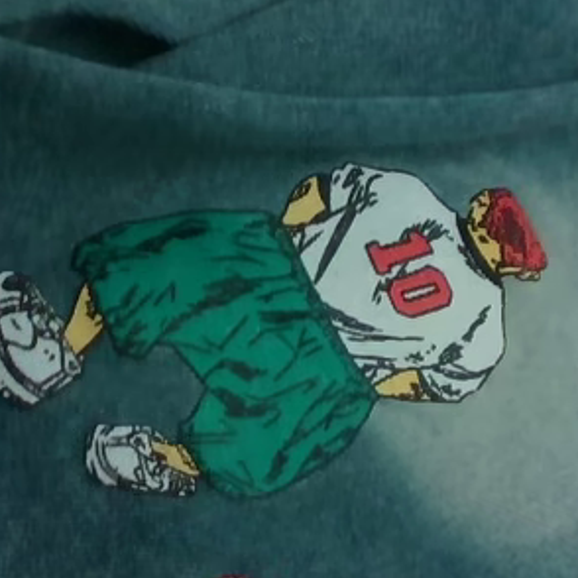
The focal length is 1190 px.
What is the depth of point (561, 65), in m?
0.317
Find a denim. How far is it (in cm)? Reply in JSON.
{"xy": [551, 575], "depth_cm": 26.5}
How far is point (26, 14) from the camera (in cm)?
22.2
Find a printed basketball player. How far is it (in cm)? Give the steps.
Position in the image: (337, 307)
Endpoints: (239, 214), (306, 472)
Size in pixels = sqrt((306 - 239)^2 + (472 - 214)^2) = 267 px
Real size: about 5.7 cm
Depth = focal length * real size / size in pixels = 1190 * 5.7 / 267 = 25.4 cm
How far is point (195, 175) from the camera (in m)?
0.249
